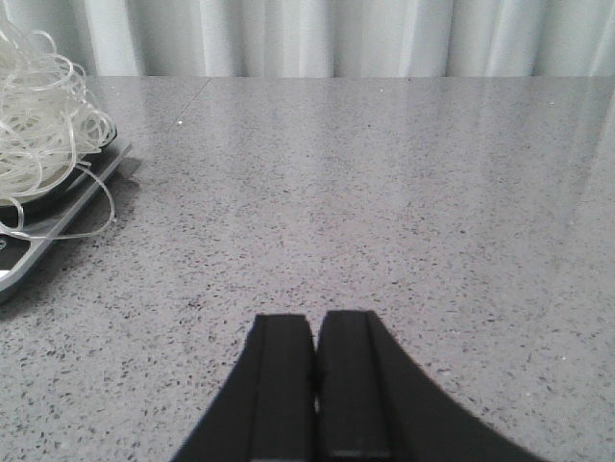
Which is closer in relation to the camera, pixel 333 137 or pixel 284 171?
pixel 284 171

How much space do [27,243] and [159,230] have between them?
0.074m

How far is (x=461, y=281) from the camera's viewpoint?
0.255 meters

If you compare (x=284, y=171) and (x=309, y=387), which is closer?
(x=309, y=387)

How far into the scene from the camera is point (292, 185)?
0.359 metres

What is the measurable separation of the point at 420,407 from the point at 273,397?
0.024 meters

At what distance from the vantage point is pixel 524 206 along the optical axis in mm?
329

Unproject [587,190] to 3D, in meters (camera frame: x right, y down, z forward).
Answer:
(0.207, -0.022, 0.349)

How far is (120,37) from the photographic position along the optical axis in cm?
64.0

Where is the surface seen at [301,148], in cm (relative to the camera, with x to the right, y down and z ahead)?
(-0.3, -6.4, 42.4)

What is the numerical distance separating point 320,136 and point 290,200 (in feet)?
0.448

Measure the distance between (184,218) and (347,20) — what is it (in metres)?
0.458

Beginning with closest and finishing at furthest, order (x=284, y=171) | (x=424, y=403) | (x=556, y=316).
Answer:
(x=424, y=403) → (x=556, y=316) → (x=284, y=171)

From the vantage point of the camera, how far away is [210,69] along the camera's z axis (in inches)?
26.23

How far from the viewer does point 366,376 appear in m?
0.086

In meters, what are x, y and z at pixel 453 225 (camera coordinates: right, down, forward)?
(0.096, 0.004, 0.305)

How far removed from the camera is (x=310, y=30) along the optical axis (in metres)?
0.637

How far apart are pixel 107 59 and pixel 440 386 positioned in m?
0.643

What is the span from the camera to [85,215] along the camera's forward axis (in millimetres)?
319

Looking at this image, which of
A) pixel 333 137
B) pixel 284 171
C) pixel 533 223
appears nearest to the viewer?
pixel 533 223

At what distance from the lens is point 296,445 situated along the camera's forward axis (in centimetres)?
6.9

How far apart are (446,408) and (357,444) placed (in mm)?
14

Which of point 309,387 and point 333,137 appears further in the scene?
point 333,137
